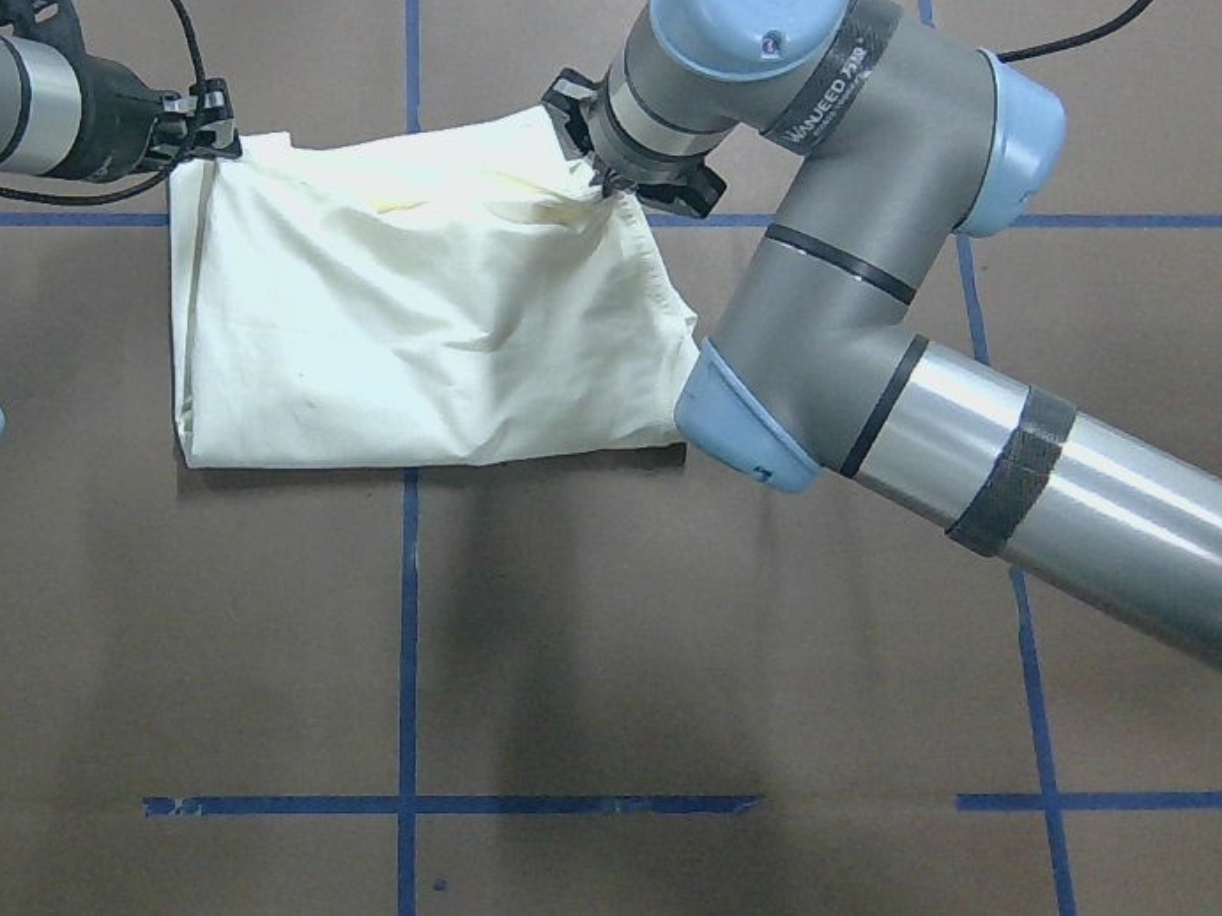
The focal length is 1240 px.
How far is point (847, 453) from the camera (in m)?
0.56
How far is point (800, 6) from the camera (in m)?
0.53
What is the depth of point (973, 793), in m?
0.76
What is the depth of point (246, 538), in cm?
81.9
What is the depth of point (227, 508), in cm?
82.3
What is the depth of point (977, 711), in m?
0.78
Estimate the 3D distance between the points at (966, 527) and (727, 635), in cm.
26.7
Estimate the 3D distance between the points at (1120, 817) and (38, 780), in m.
0.67
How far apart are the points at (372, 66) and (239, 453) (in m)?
0.32
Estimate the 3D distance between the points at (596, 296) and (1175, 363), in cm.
40.7
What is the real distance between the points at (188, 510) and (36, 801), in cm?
20.0
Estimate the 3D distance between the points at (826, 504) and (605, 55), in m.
0.38
